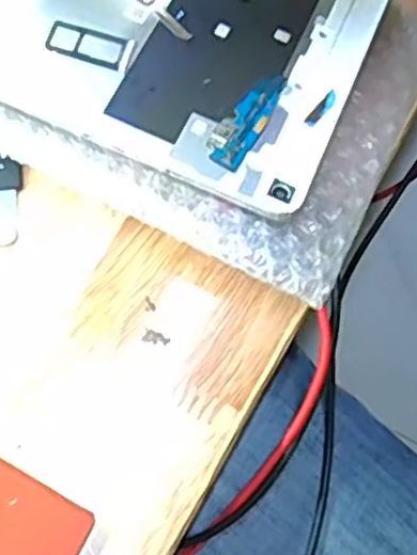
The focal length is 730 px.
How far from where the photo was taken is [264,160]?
0.26m

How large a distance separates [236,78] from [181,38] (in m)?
0.03

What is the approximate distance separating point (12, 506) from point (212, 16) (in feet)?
0.63

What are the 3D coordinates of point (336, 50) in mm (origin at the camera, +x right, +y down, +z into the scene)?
(47, -85, 282)

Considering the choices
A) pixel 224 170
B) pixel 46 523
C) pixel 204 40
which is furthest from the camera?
pixel 204 40

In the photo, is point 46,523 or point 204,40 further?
point 204,40

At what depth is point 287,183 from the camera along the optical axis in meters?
0.25

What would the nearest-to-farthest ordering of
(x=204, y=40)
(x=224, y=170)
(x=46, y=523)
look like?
(x=46, y=523) < (x=224, y=170) < (x=204, y=40)

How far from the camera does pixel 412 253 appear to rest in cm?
107.4

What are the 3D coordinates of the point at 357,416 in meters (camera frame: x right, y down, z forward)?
(0.066, 0.063, 0.328)

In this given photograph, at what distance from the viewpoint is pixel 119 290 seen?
0.846ft

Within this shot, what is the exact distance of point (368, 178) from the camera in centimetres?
26.5

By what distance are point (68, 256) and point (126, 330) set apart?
0.04 metres

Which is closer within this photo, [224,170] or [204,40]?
[224,170]

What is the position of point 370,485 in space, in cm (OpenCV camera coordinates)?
(6.6, 8.6, 30.0)

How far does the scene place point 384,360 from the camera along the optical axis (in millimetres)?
1054

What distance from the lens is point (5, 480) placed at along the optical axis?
0.735 feet

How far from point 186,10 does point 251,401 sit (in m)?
0.15

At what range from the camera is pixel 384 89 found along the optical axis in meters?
0.28

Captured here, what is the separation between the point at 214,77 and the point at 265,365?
0.10 m

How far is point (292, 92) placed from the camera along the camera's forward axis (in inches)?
10.71

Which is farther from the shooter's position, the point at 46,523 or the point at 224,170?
the point at 224,170

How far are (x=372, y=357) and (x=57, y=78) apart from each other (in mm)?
866
